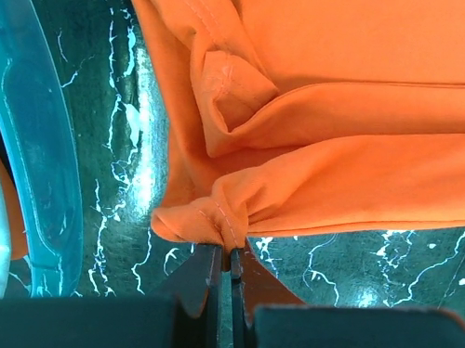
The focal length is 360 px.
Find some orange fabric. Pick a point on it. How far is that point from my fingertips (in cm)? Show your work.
Where the fingertips would meet: pixel (229, 236), depth ~ 14.9 cm
Orange fabric: pixel (12, 203), depth ~ 21.8 cm
Forward = object depth - fingertip depth = 21.8 - 14.9 = 6.9 cm
Right of the fingertips ~ -13.2 cm
Down from the fingertips ~ -1.0 cm
Total distance = sqrt(forward**2 + right**2 + down**2) = sqrt(6.9**2 + (-13.2)**2 + (-1.0)**2) = 14.9 cm
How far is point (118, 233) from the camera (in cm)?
25.9
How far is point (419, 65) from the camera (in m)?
0.199
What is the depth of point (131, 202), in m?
0.247
